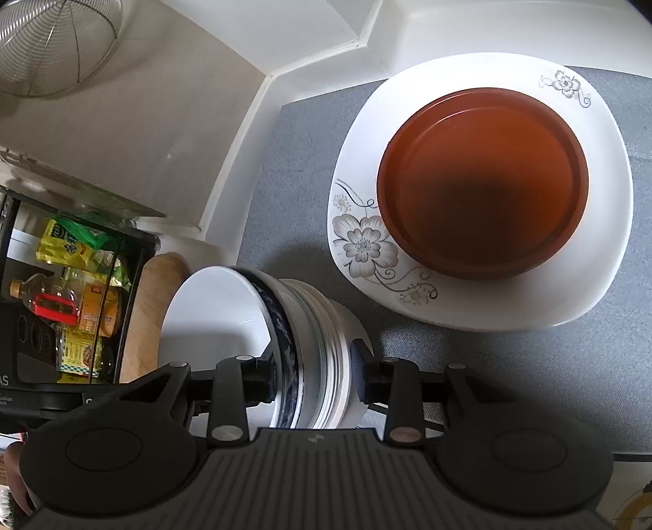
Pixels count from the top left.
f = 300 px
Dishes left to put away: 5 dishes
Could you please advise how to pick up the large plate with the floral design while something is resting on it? Hold it level by its rim on both sides so that the item on top doesn't slide off.
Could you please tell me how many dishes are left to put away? There are 5 dishes left to put away.
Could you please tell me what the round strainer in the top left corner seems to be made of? It seems to be made of metal wire mesh.
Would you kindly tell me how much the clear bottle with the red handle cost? I can't tell its price from the photo.
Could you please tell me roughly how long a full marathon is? About 42.2 kilometres.
Tell me the distance from the viewpoint to the brown bowl at [482, 183]. The brown bowl at [482, 183] sits about 18.3 centimetres away.
Find the depth of the white flower plate at [359, 244]. Looks like 21.5 centimetres.
